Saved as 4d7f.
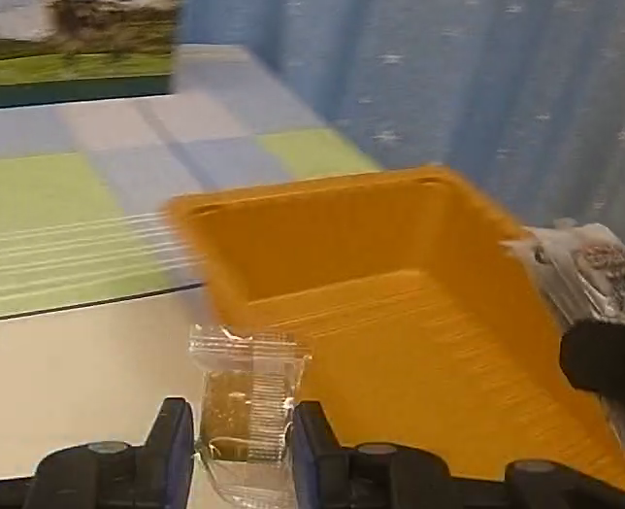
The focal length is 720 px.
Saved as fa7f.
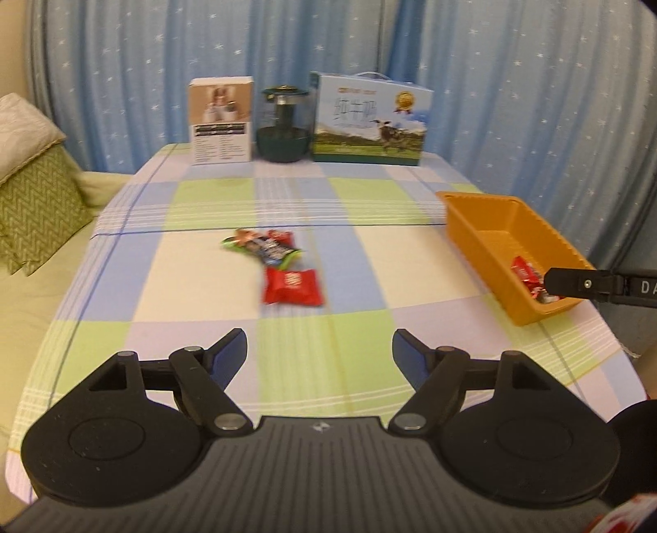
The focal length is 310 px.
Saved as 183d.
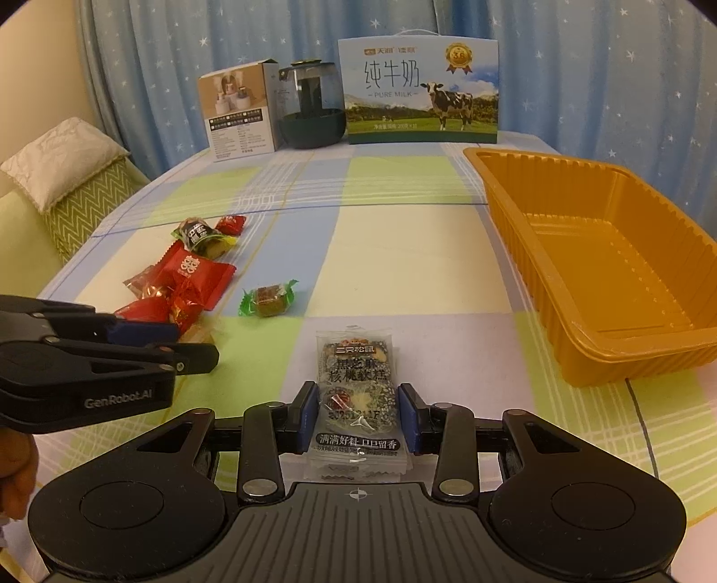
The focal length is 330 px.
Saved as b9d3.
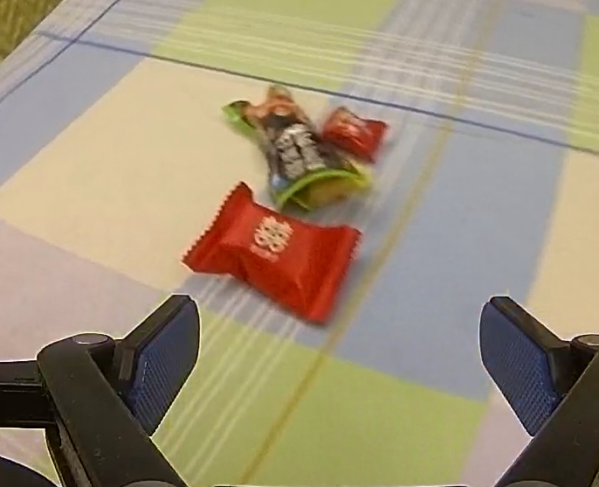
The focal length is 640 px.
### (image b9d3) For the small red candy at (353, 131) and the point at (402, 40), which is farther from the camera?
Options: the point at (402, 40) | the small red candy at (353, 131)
the point at (402, 40)

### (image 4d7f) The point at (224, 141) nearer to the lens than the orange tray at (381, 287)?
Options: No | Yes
No

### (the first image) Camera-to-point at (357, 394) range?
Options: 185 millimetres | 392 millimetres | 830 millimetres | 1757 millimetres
392 millimetres

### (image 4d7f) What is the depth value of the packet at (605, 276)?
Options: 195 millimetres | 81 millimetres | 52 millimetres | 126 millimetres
195 millimetres

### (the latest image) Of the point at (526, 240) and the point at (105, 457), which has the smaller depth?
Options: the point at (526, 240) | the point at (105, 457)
the point at (105, 457)

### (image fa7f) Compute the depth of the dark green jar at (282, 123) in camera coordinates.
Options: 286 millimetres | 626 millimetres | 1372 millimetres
626 millimetres

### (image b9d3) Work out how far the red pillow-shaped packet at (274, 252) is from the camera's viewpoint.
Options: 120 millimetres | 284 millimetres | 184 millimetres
284 millimetres

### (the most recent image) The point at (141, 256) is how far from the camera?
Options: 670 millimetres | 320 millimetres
320 millimetres

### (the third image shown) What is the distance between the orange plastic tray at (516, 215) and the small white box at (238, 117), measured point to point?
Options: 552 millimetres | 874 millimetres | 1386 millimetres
552 millimetres

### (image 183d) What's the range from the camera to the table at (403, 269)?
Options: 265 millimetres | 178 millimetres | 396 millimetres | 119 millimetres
265 millimetres

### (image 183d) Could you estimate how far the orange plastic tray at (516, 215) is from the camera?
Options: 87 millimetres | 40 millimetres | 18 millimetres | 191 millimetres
191 millimetres

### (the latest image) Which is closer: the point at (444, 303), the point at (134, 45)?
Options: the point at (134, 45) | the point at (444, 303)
the point at (444, 303)

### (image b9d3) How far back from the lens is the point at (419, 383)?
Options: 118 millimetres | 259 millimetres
259 millimetres

